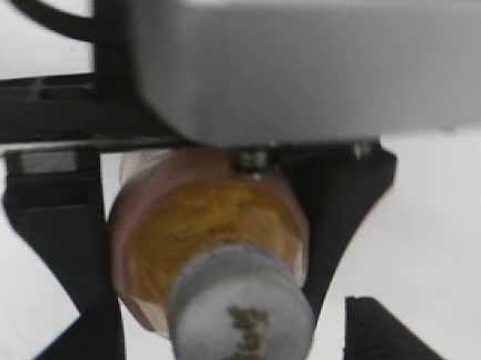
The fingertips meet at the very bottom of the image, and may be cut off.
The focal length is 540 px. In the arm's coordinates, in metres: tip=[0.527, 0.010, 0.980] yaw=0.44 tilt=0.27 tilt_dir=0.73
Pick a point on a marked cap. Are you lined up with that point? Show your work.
Marked cap: at (241, 335)
Where the gripper would land: (237, 342)
Gap right in the image ≈ -0.001 m
Gap up in the image ≈ 0.006 m
Image right, in the arm's axes = (cos(yaw), sin(yaw)) = (cos(0.44), sin(0.44)) = (0.905, 0.426)
Image up, in the arm's axes = (-sin(yaw), cos(yaw)) = (-0.426, 0.905)
Move = gap right · image right + gap up · image up = -0.001 · (0.905, 0.426) + 0.006 · (-0.426, 0.905) = (-0.003, 0.005) m
Target = tip + move = (0.527, 0.010) + (-0.003, 0.005) = (0.524, 0.015) m
Distance to move = √((-0.003)² + 0.005²) = 0.006 m
Lined up (within 0.02 m)? 0.006 < 0.02, so yes
